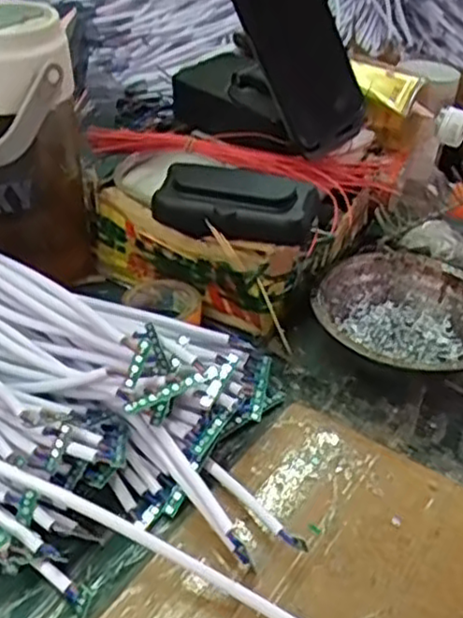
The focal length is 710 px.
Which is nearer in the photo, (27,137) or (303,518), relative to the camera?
(303,518)

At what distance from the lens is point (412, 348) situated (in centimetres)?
48.5

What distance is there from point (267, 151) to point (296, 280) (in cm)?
11.3

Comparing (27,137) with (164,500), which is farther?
(27,137)

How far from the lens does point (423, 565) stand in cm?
35.4

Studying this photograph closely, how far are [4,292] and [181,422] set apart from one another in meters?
0.135

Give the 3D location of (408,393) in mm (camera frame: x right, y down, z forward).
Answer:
(114, 54, 455)

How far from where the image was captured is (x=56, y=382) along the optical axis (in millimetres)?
383

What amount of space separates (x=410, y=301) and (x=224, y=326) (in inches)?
5.45

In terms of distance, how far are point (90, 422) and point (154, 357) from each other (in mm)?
47

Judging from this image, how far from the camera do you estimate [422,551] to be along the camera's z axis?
36.0 centimetres

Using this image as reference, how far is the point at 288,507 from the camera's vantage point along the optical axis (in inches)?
14.75

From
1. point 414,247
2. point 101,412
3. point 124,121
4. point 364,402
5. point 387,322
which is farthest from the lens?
point 124,121

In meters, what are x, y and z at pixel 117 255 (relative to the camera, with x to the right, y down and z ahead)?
(-0.083, -0.039, 0.517)

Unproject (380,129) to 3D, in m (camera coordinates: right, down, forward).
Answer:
(0.125, -0.151, 0.586)

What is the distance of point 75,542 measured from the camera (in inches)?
13.69

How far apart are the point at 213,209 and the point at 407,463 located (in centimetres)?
19.6

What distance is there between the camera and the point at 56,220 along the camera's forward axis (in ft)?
1.661

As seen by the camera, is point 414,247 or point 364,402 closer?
point 364,402

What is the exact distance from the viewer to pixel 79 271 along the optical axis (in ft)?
1.735

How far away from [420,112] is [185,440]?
1.180 ft

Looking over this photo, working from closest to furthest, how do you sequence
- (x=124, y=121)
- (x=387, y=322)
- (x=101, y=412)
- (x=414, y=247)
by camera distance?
(x=101, y=412) → (x=387, y=322) → (x=414, y=247) → (x=124, y=121)

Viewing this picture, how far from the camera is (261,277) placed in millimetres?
467
